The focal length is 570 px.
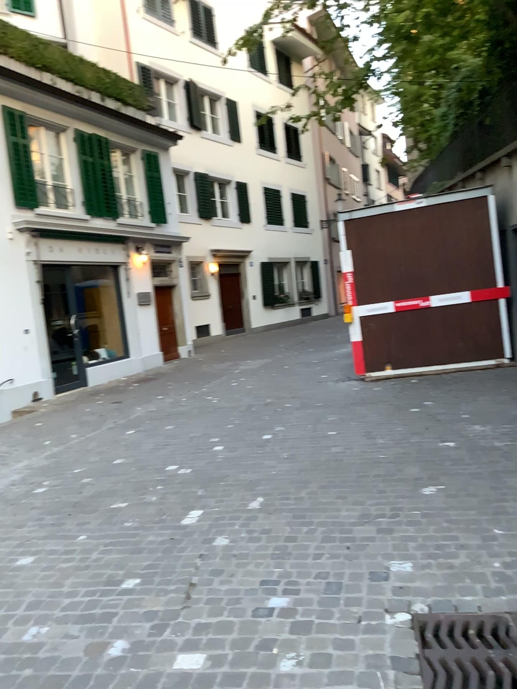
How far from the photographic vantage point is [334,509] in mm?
3600

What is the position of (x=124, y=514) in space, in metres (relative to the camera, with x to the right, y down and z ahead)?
(-0.92, 1.23, 3.97)

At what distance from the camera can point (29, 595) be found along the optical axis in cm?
294

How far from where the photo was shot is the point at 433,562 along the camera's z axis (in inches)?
109

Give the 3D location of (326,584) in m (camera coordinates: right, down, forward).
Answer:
(0.32, 1.16, 2.69)

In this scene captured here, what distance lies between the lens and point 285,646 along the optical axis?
227cm

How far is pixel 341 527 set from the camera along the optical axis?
3297 mm

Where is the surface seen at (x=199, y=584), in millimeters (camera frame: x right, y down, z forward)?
(-287, 1222, 2834)

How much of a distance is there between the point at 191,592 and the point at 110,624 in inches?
15.5

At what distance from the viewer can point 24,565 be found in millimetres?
3307

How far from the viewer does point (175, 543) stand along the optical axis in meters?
3.35

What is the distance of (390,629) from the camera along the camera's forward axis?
90.4 inches

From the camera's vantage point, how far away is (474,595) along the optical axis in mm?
2496

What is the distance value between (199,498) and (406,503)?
1.47 meters
